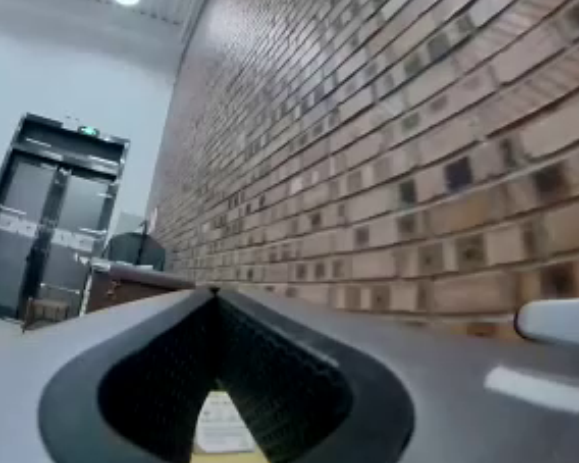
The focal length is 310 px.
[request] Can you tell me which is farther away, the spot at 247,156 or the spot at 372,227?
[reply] Looks like the spot at 247,156.
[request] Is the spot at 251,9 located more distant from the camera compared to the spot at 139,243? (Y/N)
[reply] N
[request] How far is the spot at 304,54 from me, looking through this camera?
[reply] Approximately 0.93m.
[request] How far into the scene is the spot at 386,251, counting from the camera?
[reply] Roughly 0.60m.
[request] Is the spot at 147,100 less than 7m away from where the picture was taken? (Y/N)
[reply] Y
